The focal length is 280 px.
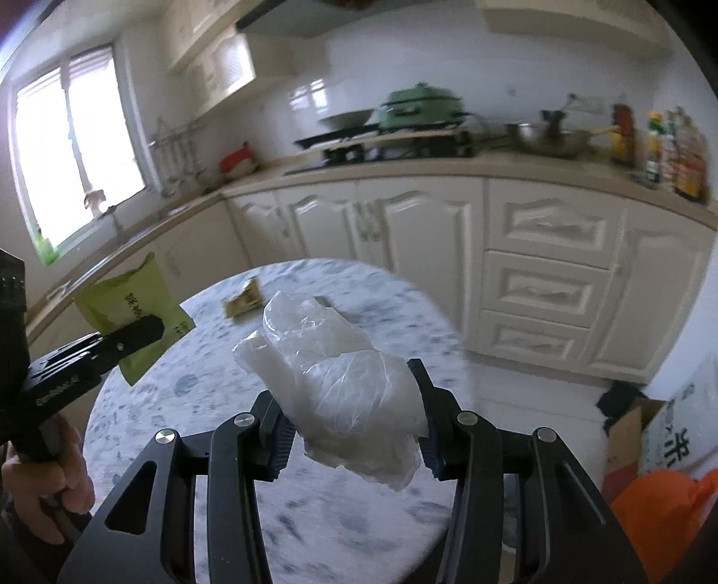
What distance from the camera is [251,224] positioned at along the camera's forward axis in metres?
1.241

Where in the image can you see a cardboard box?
[628, 438]

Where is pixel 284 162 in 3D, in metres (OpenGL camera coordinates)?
(-0.427, 0.836, -1.575)

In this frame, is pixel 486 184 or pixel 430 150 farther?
pixel 430 150

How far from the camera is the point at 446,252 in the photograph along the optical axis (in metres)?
0.807

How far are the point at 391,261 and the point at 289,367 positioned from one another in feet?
2.891

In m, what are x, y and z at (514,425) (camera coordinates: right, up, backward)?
(0.565, -0.453, -0.767)

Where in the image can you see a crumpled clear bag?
(332,373)

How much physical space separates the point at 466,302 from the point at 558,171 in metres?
0.519

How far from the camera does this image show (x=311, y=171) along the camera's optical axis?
927 millimetres

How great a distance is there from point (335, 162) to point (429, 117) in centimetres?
40.1

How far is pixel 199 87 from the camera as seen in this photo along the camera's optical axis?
116.2cm

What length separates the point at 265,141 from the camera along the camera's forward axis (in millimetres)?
1543

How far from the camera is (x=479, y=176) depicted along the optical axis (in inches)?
24.06

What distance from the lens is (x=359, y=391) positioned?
8.1 cm

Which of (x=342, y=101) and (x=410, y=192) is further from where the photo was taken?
(x=342, y=101)

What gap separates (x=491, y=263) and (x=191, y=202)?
4.925 ft

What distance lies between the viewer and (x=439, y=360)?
0.845ft

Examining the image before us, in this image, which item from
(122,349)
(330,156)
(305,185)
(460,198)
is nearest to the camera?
(122,349)
